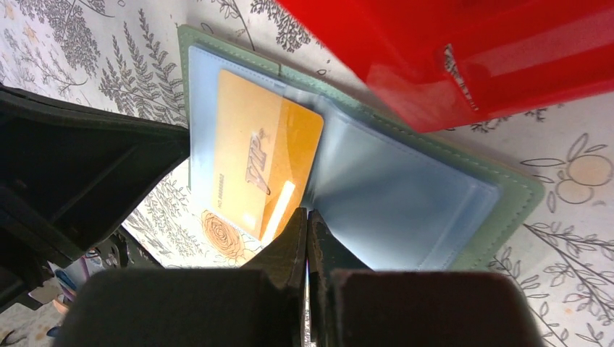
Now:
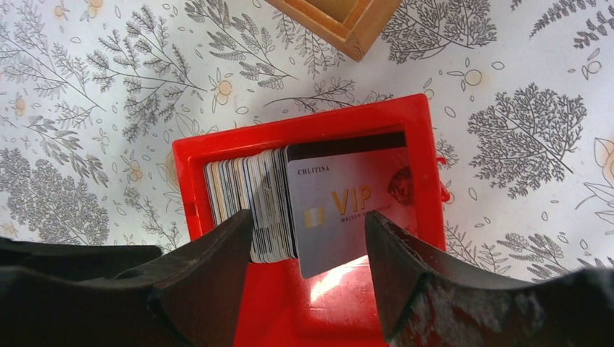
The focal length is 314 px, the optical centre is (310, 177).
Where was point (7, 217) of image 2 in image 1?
[20, 17]
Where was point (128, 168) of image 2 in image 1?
out of view
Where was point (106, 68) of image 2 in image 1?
out of view
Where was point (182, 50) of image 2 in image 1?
out of view
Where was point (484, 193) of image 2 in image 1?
out of view
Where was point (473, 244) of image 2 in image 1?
out of view
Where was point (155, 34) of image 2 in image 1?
out of view
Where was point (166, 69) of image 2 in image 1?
out of view
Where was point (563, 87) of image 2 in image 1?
out of view
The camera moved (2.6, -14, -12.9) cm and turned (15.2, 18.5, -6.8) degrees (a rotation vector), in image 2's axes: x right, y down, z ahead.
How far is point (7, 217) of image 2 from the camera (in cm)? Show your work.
Same point in image 1: (20, 17)
Lens distortion: small
Without the rotation = (20, 17) rotated by (-15.2, -18.5, 6.8) degrees = (-157, 18)
Shift in y = 18 − 217 = -199 px
Pixels from centre = 18 − 177 = -159 px
Depth = (focal length × move down − pixels from centre × move ahead) / shift = (314 × (-14) − (-159) × (-12.9)) / (-199) = (-4396 − 2051.1) / (-199) = -6447.1 / (-199) = 32.4 cm
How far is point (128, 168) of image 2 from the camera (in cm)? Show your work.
Same point in image 1: out of view, so can't triangulate
Depth by eye ≈ 26.4 cm
